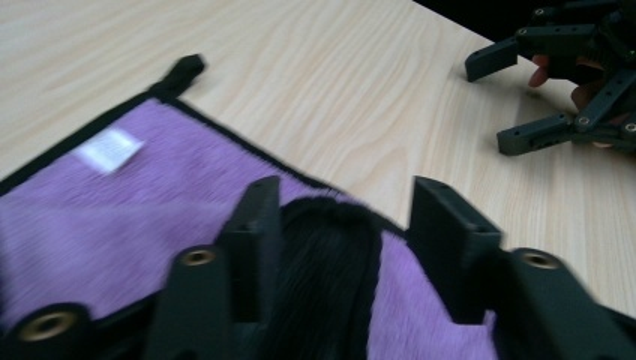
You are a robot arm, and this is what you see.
Does the tag seen at (x=108, y=149) fit in 5 centimetres of space side to side?
Answer: yes
What's the distance to the tag seen at (x=108, y=149) from the camera position? In centimetres, please.
Answer: 16.3 centimetres
